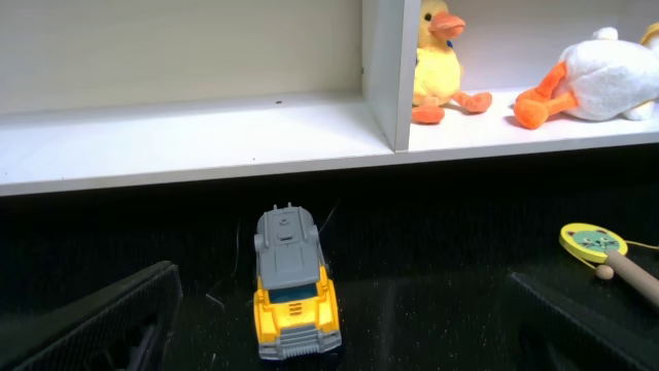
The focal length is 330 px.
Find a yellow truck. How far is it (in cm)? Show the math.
Pixel: (296, 310)
Edge pixels: (258, 285), (326, 276)
Size in the image = √((326 − 258)² + (285 − 276)²) = 69 px
Real size ≈ 4.6 cm
Distance from the camera = focal length × real size / size in the image = 330 × 4.6 / 69 = 22.0 cm
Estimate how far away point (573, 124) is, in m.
0.333
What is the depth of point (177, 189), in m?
0.436
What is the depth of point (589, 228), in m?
0.326
